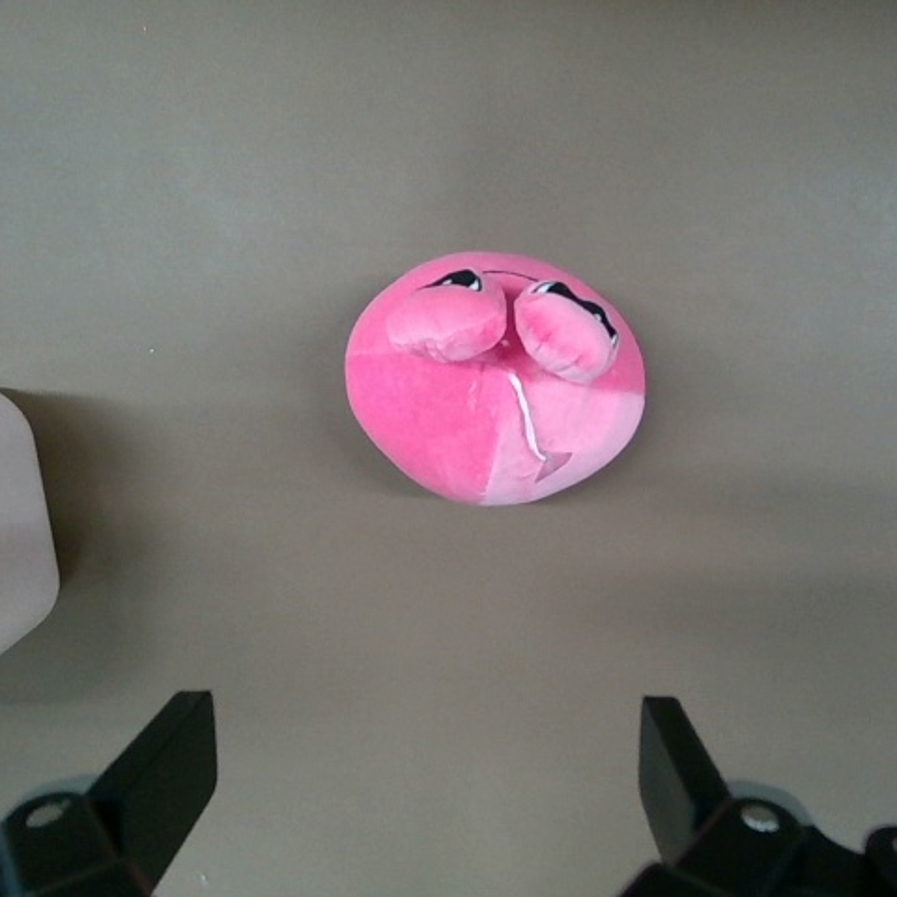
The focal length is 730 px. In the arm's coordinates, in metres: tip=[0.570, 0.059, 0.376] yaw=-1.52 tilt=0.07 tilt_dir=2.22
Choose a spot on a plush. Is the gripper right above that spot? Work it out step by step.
Plush: at (498, 374)
Spot straight below the gripper: (485, 486)
Error right in the image ≈ 0.008 m
Error up in the image ≈ 0.065 m
Image right, in the arm's axes = (cos(yaw), sin(yaw)) = (cos(-1.52), sin(-1.52)) = (0.051, -0.999)
Image up, in the arm's axes = (-sin(yaw), cos(yaw)) = (0.999, 0.051)
Move = error right · image right + error up · image up = 0.008 · (0.051, -0.999) + 0.065 · (0.999, 0.051) = (0.065, -0.005) m
Target = tip + move = (0.570, 0.059) + (0.065, -0.005) = (0.635, 0.054) m
Length of the move = √(0.065² + (-0.005)²) = 0.065 m
Lined up (within 0.02 m)? 0.065 ≥ 0.02, so no
